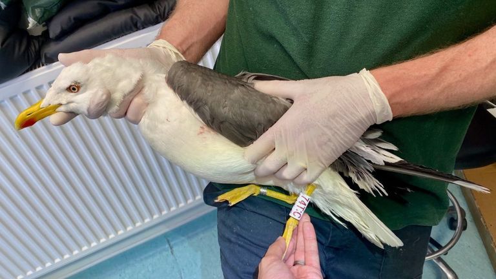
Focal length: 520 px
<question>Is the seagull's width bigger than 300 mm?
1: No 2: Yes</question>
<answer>1</answer>
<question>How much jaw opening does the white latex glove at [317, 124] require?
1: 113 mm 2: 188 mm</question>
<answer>1</answer>
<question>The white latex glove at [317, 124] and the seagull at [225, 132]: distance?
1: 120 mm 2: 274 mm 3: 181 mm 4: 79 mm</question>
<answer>1</answer>
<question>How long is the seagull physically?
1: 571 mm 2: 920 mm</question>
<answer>1</answer>
